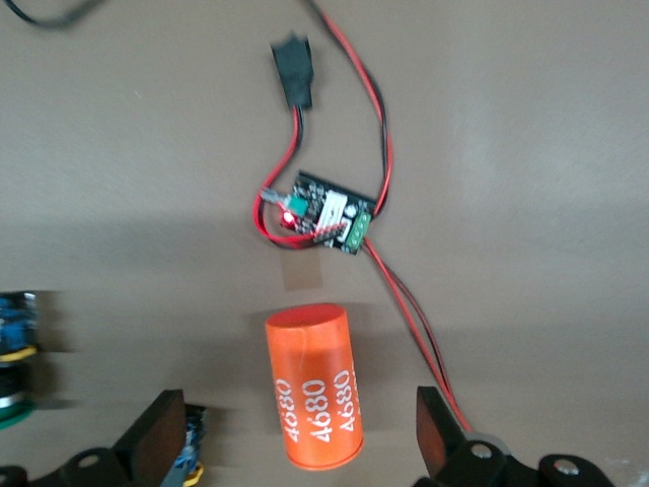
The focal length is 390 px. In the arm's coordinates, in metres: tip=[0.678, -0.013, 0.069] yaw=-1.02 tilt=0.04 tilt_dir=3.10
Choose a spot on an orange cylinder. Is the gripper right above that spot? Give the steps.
Orange cylinder: pixel (309, 345)
Spot straight below the gripper: (309, 360)
Gap right in the picture ≈ 0.000 m
Gap up in the picture ≈ 0.008 m
Picture right, in the arm's axes = (cos(yaw), sin(yaw)) = (cos(-1.02), sin(-1.02)) = (0.523, -0.852)
Picture up, in the arm's axes = (-sin(yaw), cos(yaw)) = (0.852, 0.523)
Move = gap right * picture right + gap up * picture up = 0.000 * (0.523, -0.852) + 0.008 * (0.852, 0.523) = (0.007, 0.004) m
Goal = tip + move = (0.678, -0.013) + (0.007, 0.004) = (0.685, -0.009) m
Length of the move = sqrt(0.007^2 + 0.004^2) = 0.008 m
Lined up (within 0.02 m)? 0.008 < 0.02, so yes
